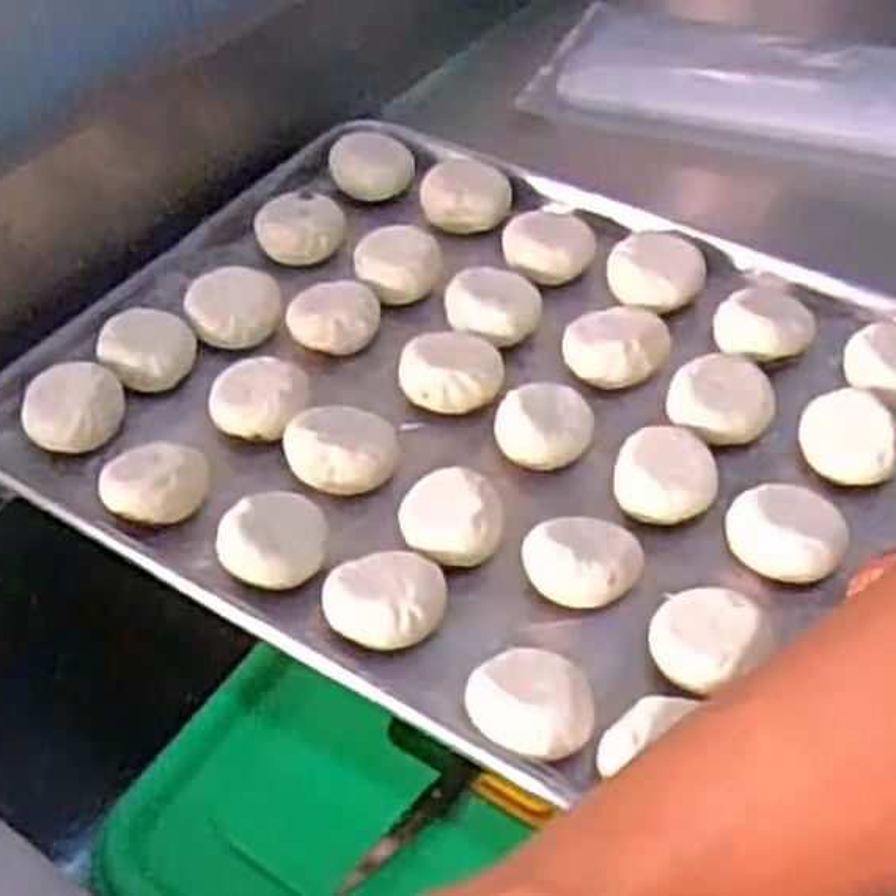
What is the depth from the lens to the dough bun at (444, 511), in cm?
62.9
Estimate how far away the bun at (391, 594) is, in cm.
58.5
